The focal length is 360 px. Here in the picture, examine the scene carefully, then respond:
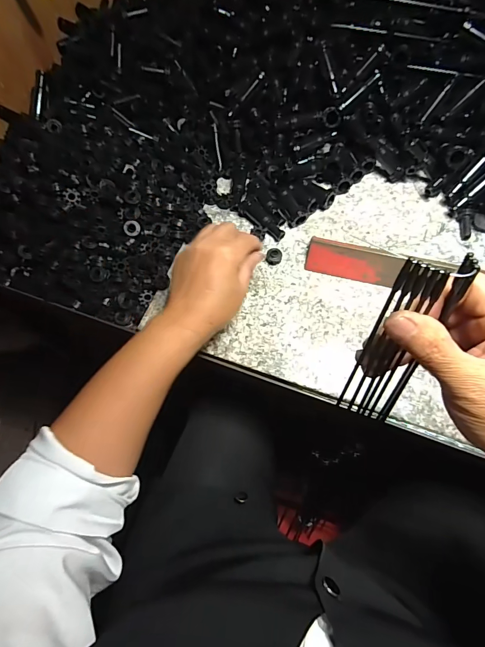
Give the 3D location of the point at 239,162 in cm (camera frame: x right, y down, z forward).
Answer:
(-0.3, -21.9, 48.7)

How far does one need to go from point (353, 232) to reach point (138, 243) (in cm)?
26.6

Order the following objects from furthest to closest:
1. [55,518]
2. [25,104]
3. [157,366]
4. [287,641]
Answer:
1. [25,104]
2. [157,366]
3. [55,518]
4. [287,641]

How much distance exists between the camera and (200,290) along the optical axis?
0.33 metres

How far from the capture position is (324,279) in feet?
1.39

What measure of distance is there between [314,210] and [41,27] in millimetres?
417

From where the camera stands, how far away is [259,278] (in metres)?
0.43

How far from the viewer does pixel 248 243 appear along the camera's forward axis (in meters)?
0.35

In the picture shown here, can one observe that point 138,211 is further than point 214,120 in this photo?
No

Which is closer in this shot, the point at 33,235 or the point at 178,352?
the point at 178,352

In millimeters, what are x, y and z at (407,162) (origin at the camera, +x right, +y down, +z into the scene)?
(216, -211, 461)

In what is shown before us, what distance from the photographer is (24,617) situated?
0.686ft

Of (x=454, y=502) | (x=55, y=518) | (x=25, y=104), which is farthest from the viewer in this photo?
(x=25, y=104)

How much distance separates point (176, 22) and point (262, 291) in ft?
1.41

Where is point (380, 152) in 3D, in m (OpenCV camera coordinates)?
(0.179, -0.222, 0.459)

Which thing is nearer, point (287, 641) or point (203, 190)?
point (287, 641)

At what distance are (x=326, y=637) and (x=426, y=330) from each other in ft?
0.70

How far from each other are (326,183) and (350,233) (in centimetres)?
8.7

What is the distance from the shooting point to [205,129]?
0.48 m

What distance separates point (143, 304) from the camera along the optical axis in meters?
0.43

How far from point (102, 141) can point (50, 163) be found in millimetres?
66

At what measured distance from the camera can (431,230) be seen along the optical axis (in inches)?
17.55

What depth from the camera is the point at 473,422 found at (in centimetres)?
18.8
